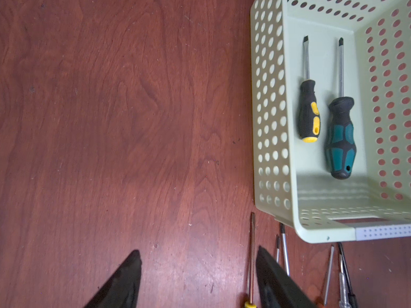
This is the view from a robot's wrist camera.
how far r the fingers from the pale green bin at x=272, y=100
~16.4 centimetres

